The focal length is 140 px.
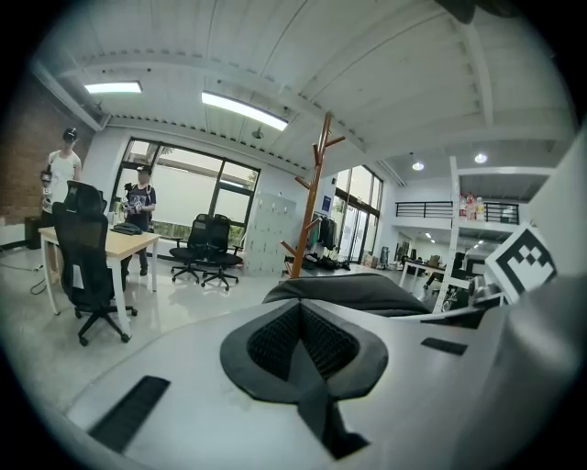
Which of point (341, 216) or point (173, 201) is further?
point (341, 216)

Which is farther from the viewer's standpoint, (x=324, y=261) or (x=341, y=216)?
(x=341, y=216)

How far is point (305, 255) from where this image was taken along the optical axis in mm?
3648

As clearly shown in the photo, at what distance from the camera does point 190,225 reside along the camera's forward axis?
2.776 metres

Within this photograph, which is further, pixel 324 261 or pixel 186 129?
pixel 324 261

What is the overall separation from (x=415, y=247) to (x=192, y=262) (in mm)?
8608

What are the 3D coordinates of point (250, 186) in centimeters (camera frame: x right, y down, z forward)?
(-115.1, -120.0, 330.7)

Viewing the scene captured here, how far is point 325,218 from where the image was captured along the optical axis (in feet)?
12.208

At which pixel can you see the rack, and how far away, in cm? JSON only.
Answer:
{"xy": [314, 197], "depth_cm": 54.1}

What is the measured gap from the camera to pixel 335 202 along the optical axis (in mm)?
4611

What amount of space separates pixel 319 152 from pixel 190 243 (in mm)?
2678

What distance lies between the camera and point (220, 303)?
5.319 ft

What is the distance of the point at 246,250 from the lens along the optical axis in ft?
9.165

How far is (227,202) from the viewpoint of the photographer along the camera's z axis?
10.163 ft

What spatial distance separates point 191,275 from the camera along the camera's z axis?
6.708 ft

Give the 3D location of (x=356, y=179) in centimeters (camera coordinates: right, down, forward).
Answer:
(236.6, -215.6, 499.3)

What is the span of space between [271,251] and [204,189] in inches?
85.90

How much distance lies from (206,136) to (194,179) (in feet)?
3.347
